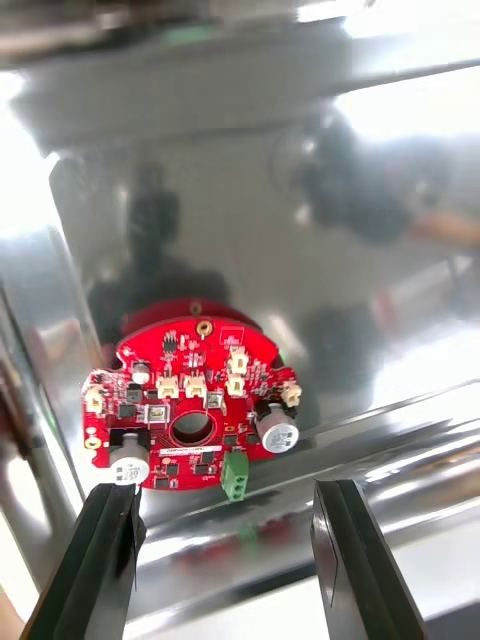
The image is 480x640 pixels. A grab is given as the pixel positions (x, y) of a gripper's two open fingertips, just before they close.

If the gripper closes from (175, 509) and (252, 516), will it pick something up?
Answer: No

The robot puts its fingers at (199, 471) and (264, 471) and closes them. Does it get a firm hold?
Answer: Yes

